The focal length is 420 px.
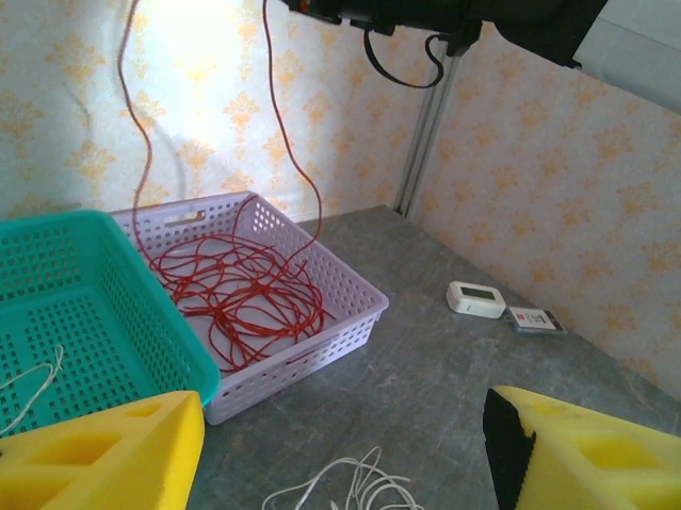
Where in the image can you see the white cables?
[355,492]

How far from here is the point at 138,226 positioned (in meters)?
0.605

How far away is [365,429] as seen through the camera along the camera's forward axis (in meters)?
0.472

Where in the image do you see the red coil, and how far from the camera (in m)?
(239, 302), 0.594 m

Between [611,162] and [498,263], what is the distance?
274 mm

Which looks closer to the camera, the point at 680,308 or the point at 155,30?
the point at 155,30

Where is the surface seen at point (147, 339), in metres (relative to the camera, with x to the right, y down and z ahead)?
(-0.211, 0.092, 0.453)

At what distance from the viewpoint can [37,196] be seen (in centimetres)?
52.4

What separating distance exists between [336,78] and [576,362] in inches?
23.38

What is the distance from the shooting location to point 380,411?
0.497 m

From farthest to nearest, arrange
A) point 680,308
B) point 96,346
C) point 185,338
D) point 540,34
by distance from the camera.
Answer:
point 680,308 → point 96,346 → point 185,338 → point 540,34

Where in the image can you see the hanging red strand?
[281,127]

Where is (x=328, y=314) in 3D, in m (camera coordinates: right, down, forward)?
(-0.017, 0.087, 0.610)

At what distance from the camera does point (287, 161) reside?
73.8 cm

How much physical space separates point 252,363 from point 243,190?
0.321m

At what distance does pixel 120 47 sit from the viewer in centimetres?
49.4

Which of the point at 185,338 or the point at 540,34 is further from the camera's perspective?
the point at 185,338

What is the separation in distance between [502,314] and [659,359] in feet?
0.804

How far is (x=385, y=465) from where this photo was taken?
0.441 meters

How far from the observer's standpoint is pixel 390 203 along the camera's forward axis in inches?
38.74
